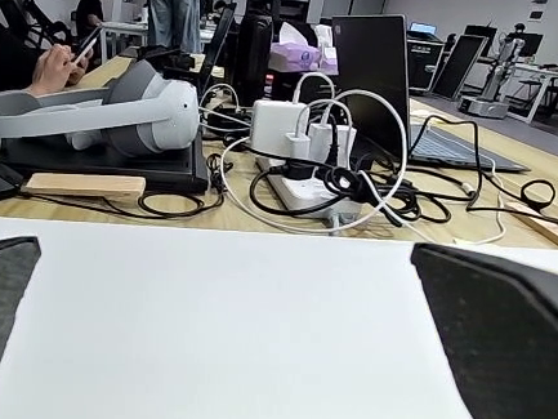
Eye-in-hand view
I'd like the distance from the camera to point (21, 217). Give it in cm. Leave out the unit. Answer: 35.7
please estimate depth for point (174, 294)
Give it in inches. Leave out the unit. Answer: 11.3
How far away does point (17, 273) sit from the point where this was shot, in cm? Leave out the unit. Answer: 7.7
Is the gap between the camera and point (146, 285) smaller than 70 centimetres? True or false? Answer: True
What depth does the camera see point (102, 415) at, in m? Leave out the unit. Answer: 0.187
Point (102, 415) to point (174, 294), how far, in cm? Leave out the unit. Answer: 10.9
